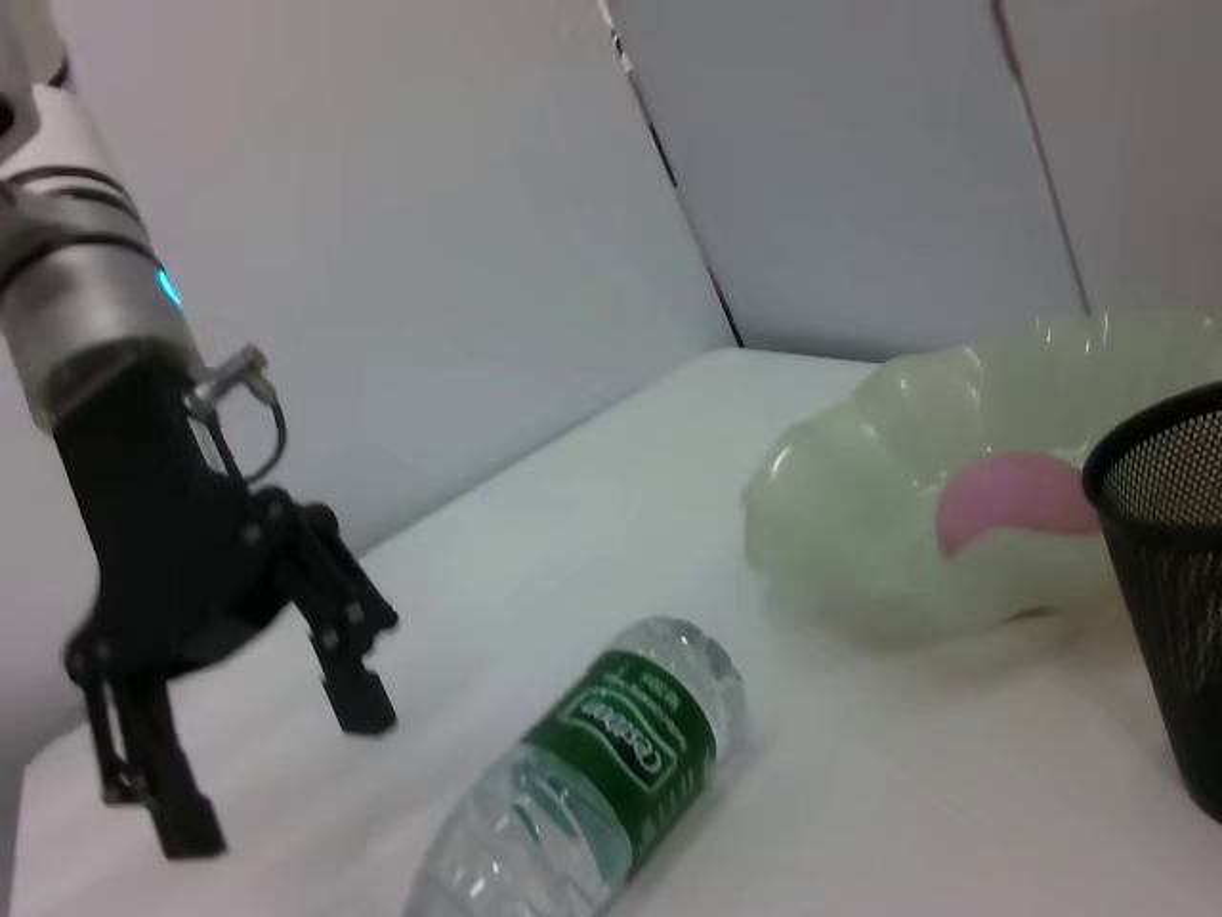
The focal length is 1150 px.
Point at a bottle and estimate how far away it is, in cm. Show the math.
Position in the image: (594, 767)
Endpoints: (516, 741), (650, 854)
Size in pixels = √((650 - 516)² + (854 - 741)²) = 175 px
Physical size ≈ 6.2 cm
Distance from the camera = focal length × physical size / size in pixels = 1150 × 6.2 / 175 = 40.7 cm
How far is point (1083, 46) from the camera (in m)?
0.508
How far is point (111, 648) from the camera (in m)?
0.391
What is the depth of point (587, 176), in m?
0.897
